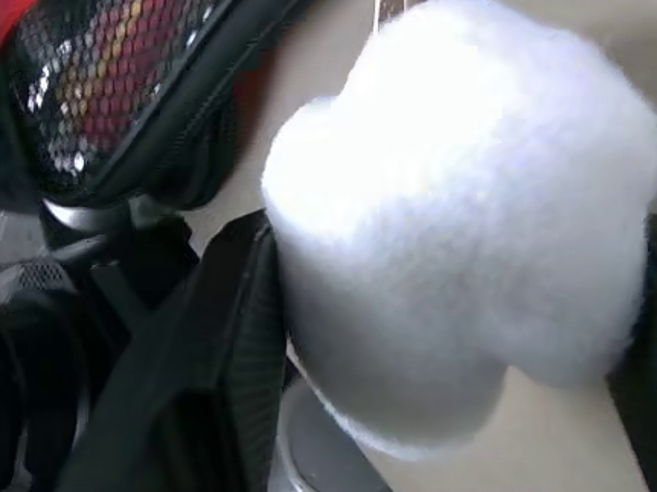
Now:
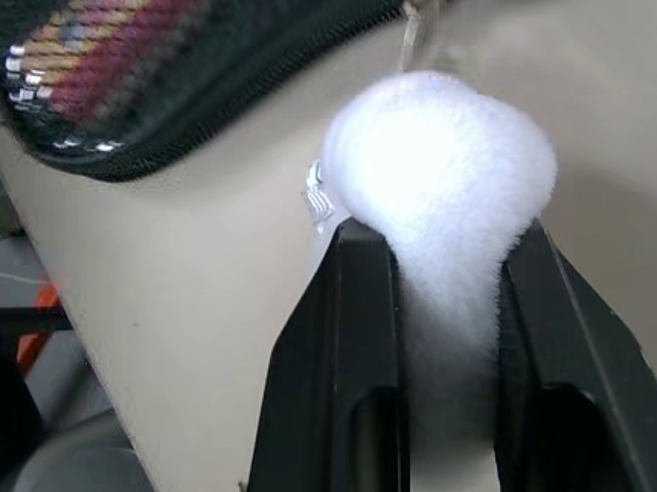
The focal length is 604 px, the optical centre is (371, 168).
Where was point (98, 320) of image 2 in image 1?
hidden
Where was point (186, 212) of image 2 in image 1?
hidden
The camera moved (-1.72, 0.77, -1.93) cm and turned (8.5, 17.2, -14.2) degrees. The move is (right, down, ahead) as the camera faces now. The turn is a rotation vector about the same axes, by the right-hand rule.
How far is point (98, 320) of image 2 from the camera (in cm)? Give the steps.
In image 1: hidden, so can't triangulate
Estimated depth: about 16.6 cm
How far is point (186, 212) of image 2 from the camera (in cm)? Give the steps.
In image 1: hidden, so can't triangulate
Estimated depth: about 16.6 cm
